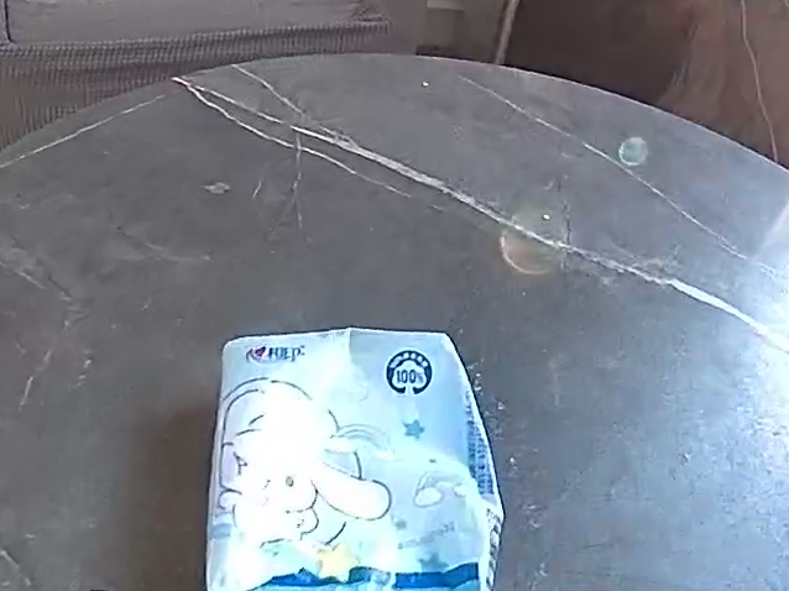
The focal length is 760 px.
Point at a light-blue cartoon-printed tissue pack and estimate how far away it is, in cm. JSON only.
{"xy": [356, 513], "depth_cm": 15.1}
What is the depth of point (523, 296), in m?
0.23
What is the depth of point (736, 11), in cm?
132.8
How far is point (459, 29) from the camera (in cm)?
156.4
